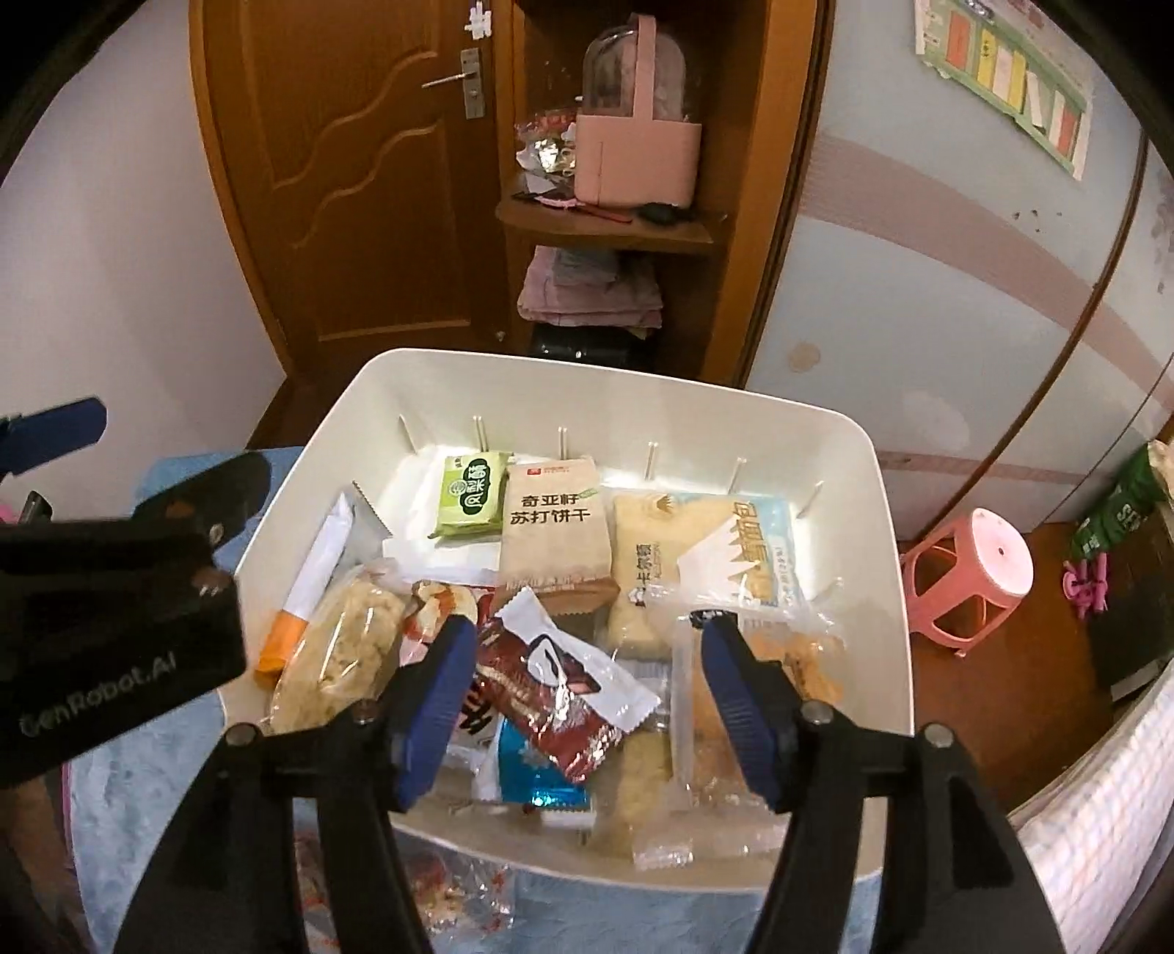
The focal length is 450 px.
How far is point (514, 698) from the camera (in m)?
0.170
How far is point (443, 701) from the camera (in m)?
0.085
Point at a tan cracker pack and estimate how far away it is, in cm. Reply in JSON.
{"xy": [556, 529], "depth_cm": 24.6}
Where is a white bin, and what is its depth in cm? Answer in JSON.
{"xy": [874, 529], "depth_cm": 20.0}
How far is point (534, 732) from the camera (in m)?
0.163
